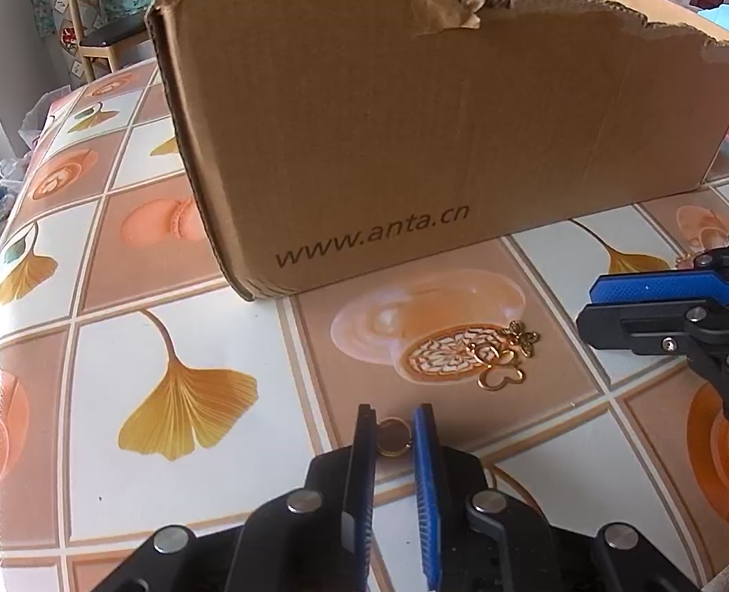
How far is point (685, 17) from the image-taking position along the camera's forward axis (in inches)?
6.64

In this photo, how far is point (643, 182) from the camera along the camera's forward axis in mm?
187

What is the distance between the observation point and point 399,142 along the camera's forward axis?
12.5 cm

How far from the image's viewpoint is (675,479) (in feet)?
0.346

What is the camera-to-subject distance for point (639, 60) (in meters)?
0.124

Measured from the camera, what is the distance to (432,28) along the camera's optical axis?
9.7 cm

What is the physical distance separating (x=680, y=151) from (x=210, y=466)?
0.865ft

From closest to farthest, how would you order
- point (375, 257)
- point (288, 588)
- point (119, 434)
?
1. point (288, 588)
2. point (119, 434)
3. point (375, 257)

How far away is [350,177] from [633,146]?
0.455ft

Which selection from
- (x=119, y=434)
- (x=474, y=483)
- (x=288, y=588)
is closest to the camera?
(x=288, y=588)

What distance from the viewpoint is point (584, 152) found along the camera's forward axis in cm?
15.7

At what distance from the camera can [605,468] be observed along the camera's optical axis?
11.2 cm

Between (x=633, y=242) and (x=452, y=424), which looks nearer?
(x=452, y=424)

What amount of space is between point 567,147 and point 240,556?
0.172 metres

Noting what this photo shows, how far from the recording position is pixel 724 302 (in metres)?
0.102

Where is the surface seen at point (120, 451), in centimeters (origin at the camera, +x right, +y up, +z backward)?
(-8.2, -5.0, -11.9)

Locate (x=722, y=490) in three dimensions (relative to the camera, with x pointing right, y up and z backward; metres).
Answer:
(0.126, -0.067, -0.099)

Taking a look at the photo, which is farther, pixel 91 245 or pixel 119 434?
pixel 91 245

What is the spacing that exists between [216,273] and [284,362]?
5.5 centimetres

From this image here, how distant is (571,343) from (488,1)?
118 millimetres

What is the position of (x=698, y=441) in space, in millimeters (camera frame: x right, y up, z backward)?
(120, -51, -113)

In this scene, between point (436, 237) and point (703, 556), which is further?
point (436, 237)
